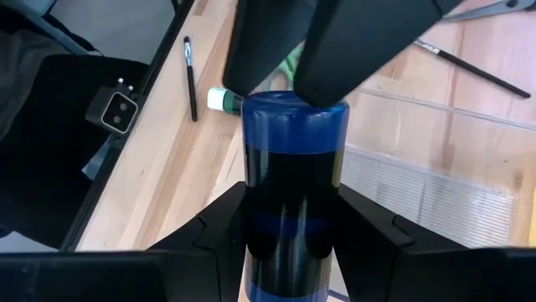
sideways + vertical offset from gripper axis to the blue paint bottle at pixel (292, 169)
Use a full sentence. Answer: To face the blue paint bottle at pixel (292, 169) head-on, the hand should translate 0.3 cm left and 2.5 cm up.
